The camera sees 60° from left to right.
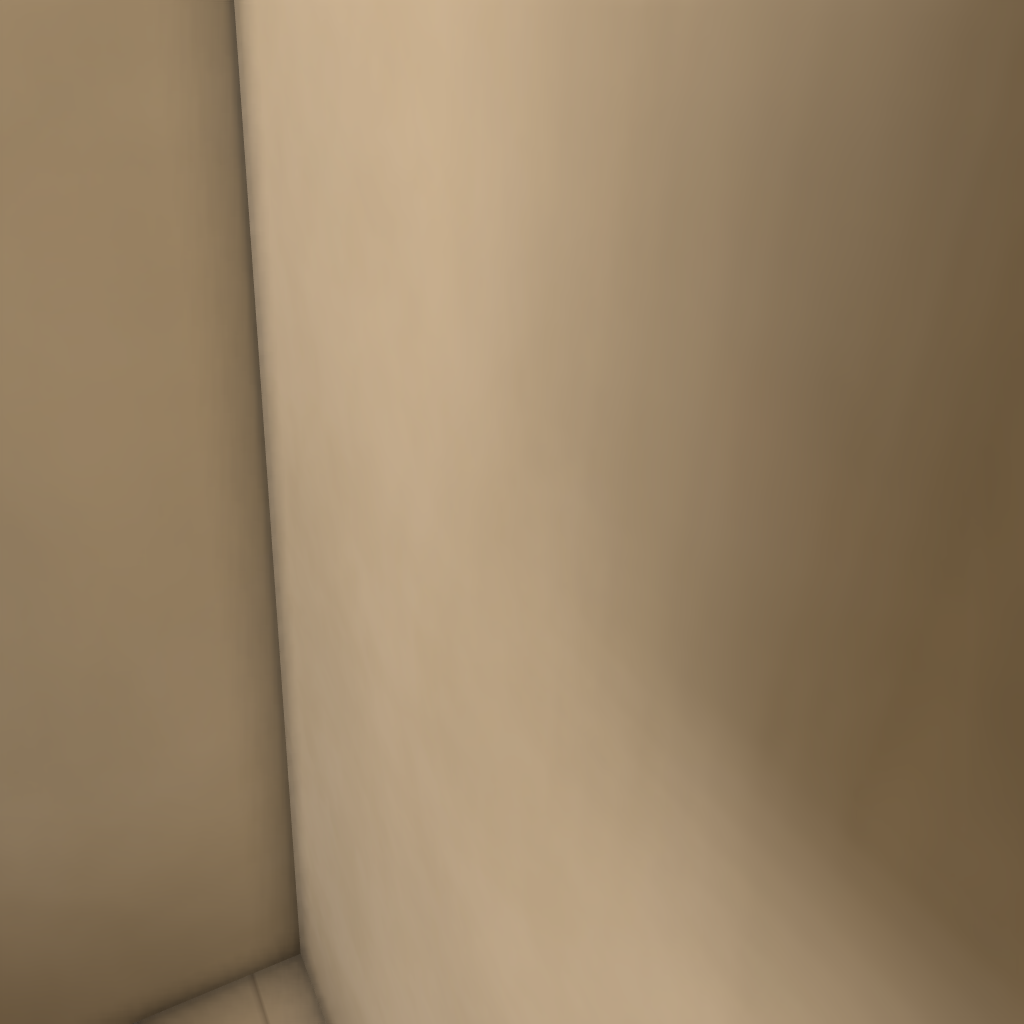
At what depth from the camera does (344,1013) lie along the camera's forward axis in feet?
2.434

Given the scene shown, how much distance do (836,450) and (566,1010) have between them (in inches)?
10.53

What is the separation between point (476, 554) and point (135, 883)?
0.586 meters

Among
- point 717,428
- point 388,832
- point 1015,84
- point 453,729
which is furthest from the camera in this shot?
point 388,832

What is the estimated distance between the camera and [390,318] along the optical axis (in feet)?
1.222

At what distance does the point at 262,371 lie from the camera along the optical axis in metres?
0.588

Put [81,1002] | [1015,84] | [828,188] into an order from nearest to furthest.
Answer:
[1015,84] < [828,188] < [81,1002]

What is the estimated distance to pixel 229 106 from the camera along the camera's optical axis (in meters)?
0.513

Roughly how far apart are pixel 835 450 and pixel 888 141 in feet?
0.188

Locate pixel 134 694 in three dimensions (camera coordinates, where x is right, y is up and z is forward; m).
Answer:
(-0.283, -0.137, 0.660)

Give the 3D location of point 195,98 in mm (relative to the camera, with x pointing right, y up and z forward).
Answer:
(-181, 236, 503)

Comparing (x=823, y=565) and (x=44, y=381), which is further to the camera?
(x=44, y=381)

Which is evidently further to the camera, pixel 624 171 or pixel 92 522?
pixel 92 522

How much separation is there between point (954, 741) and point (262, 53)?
1.520 ft

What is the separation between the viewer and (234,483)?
0.622m

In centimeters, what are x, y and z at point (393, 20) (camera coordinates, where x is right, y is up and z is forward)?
(-4.3, 17.8, 31.9)

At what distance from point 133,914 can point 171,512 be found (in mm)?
387

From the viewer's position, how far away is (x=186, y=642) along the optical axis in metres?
0.661

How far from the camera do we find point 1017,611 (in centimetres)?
14.9

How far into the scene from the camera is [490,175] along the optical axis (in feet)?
0.911

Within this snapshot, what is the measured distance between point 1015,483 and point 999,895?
0.254 ft

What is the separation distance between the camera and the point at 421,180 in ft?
1.057

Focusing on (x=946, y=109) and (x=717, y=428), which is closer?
(x=946, y=109)
